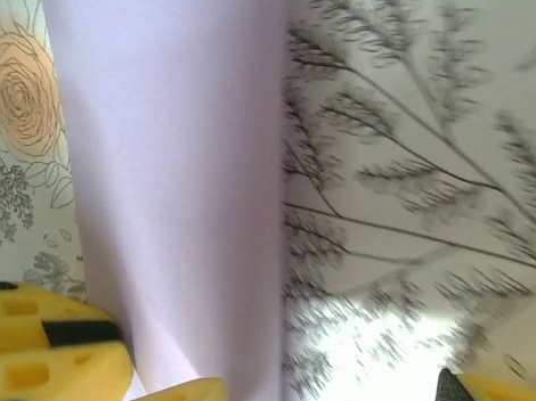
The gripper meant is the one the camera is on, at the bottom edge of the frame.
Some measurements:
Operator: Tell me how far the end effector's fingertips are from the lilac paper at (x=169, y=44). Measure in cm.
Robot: 9.2
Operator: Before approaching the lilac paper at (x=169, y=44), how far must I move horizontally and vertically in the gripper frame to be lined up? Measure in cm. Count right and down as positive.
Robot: (-4.1, -6.6)
